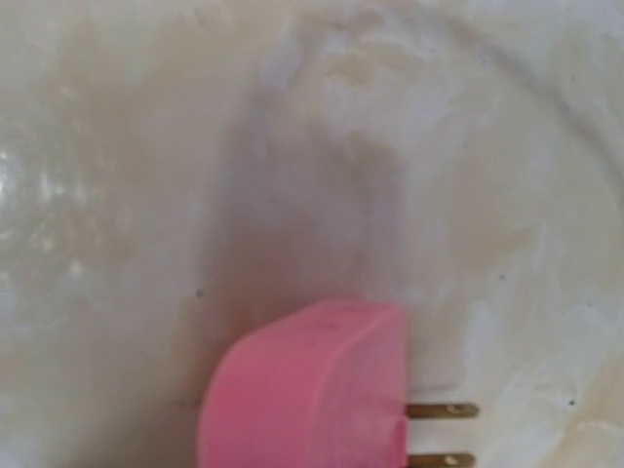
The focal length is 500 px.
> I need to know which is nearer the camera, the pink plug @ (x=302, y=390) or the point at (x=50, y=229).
The pink plug @ (x=302, y=390), I think.
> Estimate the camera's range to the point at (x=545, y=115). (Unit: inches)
About 5.0 in.
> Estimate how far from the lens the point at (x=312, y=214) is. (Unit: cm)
Around 10.8 cm.
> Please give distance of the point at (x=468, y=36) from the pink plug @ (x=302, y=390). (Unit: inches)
Around 3.9 in.
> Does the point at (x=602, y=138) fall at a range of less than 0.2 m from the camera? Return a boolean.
true
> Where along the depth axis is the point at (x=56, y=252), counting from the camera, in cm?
It's 9.1 cm away.
